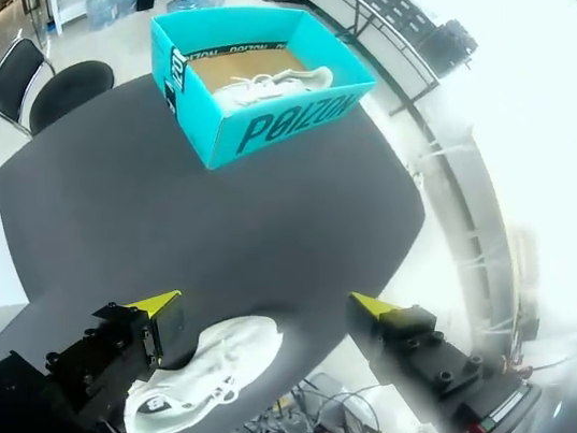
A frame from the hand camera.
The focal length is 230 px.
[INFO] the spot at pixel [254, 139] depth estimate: 37 centimetres
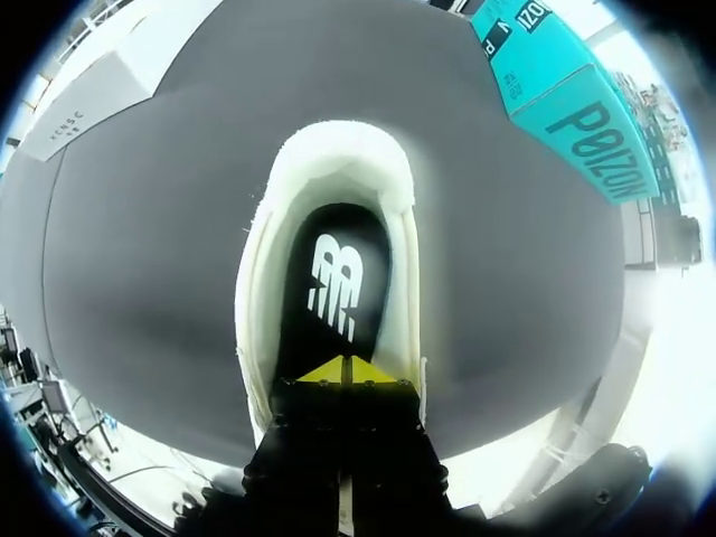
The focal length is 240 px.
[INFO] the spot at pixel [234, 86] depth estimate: 16 centimetres
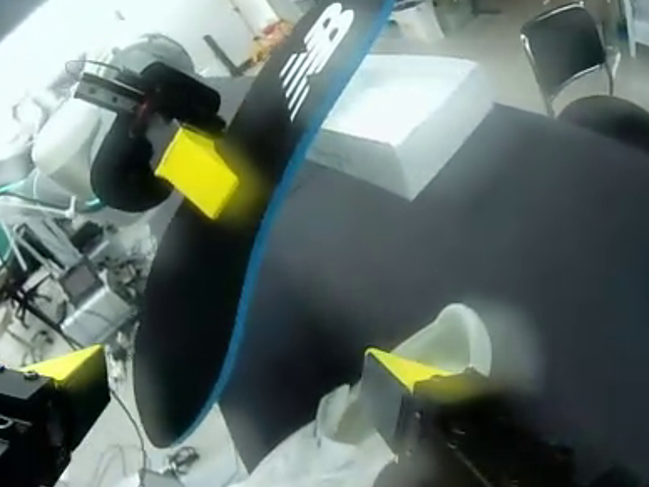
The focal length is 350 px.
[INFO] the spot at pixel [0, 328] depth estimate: 177 centimetres
